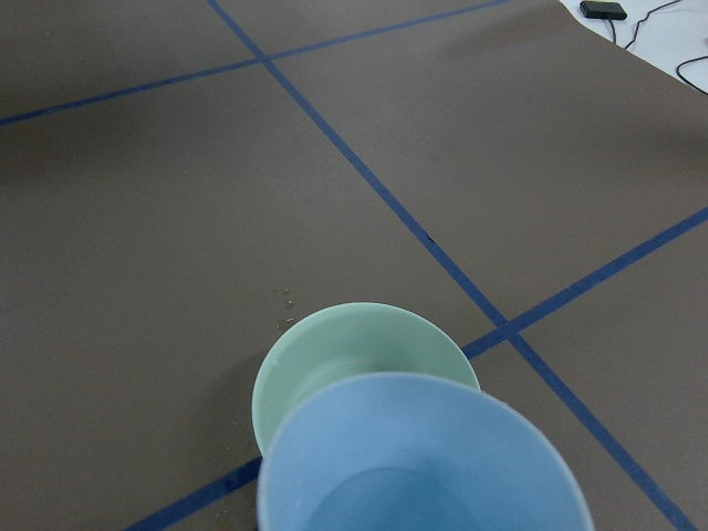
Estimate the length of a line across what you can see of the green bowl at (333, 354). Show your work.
True size ≈ 11.2 cm
Opposite edges: (252, 395), (446, 335)
Size in pixels = sqrt((446 - 252)^2 + (395 - 335)^2) = 203 px
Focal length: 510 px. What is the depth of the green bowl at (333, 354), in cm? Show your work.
Distance = focal length * true size / size in pixels = 510 * 11.2 / 203 = 28.1 cm
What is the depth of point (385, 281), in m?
0.369
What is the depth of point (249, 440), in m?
0.291
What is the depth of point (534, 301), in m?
0.366
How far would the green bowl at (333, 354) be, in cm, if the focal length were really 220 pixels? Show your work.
Distance = focal length * true size / size in pixels = 220 * 11.2 / 203 = 12.1 cm
